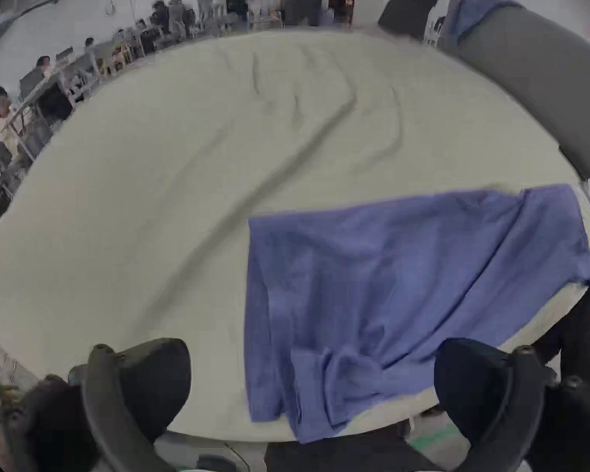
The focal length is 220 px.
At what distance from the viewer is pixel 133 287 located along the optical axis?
0.595ft

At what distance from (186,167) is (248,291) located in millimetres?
186

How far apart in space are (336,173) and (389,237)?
0.319ft

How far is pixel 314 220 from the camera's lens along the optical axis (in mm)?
210

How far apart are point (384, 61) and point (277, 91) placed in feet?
1.413

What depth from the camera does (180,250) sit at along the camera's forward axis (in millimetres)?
200

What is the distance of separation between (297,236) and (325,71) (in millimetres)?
447

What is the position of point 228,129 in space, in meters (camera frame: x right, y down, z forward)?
(-0.101, -0.158, 0.297)

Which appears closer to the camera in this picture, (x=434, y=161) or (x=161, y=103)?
(x=434, y=161)

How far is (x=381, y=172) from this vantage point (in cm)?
24.5

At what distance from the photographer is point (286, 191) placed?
23.2 centimetres

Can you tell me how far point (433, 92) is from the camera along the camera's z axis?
0.398 meters

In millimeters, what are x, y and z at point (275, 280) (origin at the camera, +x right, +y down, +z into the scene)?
(-17, 38, 186)

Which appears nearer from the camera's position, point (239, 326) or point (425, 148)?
point (239, 326)

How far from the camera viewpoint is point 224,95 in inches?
14.34

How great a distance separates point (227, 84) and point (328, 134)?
0.972 feet

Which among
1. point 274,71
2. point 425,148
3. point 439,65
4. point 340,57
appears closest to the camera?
point 425,148

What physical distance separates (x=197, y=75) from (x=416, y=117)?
54.9 centimetres

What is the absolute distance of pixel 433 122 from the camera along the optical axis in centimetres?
31.4

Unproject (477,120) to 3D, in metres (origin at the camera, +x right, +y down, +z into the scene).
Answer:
(0.419, -0.271, 0.345)

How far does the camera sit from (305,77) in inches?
15.58

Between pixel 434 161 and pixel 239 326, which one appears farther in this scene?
pixel 434 161

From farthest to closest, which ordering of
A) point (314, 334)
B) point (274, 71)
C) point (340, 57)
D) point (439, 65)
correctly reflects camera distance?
point (439, 65), point (340, 57), point (274, 71), point (314, 334)
